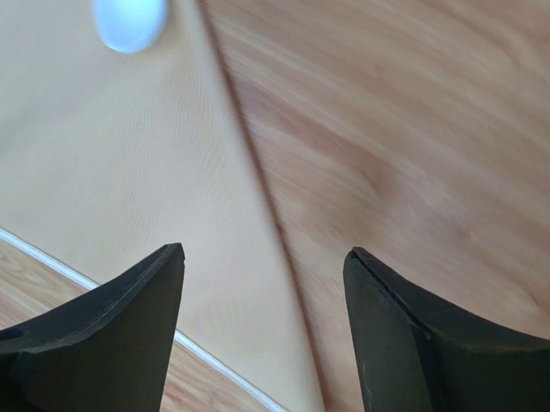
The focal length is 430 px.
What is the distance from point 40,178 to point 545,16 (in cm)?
30.9

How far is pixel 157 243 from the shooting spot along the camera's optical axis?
27.5 centimetres

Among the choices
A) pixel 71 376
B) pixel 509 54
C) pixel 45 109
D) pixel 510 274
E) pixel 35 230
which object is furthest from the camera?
pixel 35 230

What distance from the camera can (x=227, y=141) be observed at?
0.253 m

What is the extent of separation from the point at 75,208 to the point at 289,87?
0.533ft

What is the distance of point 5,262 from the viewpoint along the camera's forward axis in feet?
0.982

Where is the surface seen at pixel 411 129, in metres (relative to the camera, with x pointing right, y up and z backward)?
(0.075, 0.042, -0.235)

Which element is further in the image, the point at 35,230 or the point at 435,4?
the point at 35,230

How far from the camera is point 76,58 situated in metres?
0.258

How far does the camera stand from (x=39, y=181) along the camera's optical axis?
281 millimetres

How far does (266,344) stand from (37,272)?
17.0cm

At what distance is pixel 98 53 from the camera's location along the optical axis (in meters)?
0.255

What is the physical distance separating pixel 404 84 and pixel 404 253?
95 millimetres

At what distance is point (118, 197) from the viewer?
0.895 ft

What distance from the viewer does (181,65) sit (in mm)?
248

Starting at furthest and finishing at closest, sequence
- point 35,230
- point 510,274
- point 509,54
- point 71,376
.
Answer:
point 35,230
point 510,274
point 509,54
point 71,376

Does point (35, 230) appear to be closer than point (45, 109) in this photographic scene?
No

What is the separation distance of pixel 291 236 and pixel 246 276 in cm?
4.0

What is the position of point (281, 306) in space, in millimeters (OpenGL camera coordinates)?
(4, -63, -269)

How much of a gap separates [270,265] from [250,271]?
0.014 meters

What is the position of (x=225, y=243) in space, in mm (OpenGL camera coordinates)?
(-31, -24, -267)

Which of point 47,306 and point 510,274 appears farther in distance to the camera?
point 47,306

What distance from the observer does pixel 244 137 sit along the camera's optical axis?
0.251 meters
